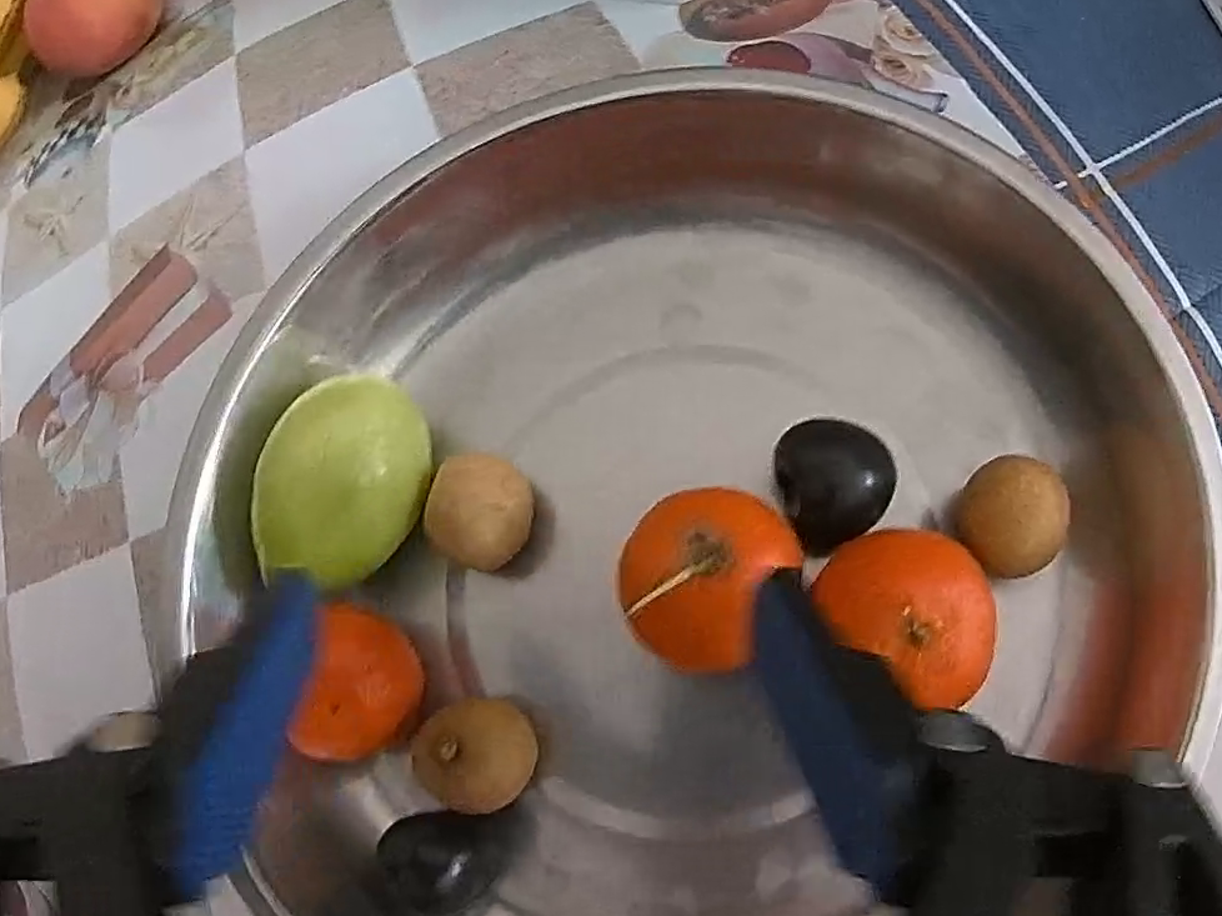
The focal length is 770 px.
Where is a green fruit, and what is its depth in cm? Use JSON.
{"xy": [341, 472], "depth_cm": 15.9}
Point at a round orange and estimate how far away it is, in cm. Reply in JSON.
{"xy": [702, 546], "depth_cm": 13.3}
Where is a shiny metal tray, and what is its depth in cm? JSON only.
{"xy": [632, 275], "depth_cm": 19.1}
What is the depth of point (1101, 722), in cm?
11.4
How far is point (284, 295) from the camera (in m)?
0.180
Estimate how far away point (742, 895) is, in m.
0.132
